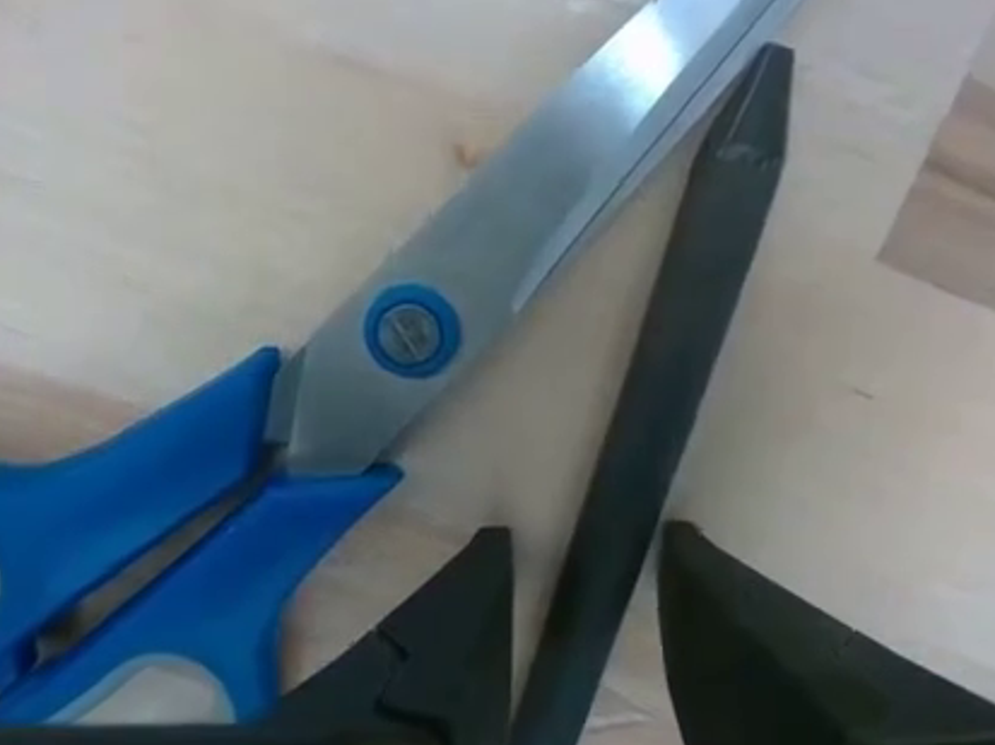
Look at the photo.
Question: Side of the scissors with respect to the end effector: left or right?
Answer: Left

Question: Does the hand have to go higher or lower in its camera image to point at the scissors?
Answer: Up

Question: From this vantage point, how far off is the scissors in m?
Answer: Around 0.092 m

